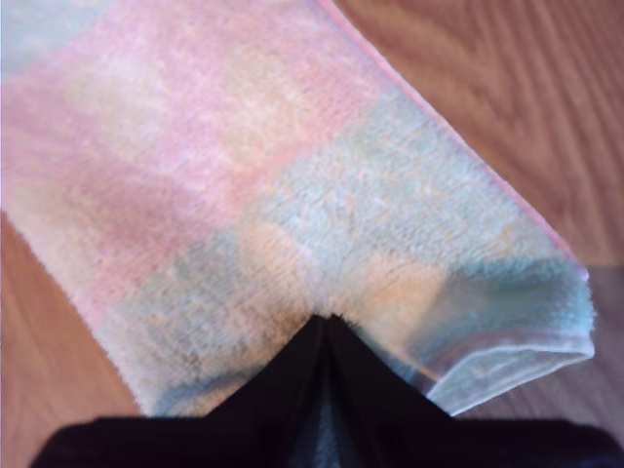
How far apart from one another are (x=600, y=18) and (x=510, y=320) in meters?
0.092

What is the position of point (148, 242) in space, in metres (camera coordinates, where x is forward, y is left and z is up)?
(0.137, 0.053, -0.002)

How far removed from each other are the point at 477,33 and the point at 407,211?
2.35 inches

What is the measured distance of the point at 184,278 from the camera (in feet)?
0.444

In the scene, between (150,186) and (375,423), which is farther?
(150,186)

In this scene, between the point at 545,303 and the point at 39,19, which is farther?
the point at 39,19

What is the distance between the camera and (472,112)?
134mm

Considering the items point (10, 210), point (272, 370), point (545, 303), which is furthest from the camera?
point (10, 210)

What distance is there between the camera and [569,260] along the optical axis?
0.404ft

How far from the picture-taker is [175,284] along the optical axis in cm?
13.6

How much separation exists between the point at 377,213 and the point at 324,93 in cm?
4.0

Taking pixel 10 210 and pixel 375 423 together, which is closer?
pixel 375 423

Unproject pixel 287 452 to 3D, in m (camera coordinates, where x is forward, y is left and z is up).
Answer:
(0.074, 0.005, -0.036)

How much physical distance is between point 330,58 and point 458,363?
96 mm

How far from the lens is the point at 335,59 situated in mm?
134

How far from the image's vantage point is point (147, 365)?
0.139m

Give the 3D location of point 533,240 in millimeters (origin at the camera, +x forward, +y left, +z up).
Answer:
(124, -60, -1)

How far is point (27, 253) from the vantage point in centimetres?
16.0

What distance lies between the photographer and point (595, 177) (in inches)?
5.01

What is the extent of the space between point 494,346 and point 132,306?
0.353 feet

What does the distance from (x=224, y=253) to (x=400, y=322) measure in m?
0.055

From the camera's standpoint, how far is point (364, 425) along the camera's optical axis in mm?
78

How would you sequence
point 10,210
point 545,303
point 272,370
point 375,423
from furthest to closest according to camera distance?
point 10,210 > point 545,303 > point 272,370 > point 375,423
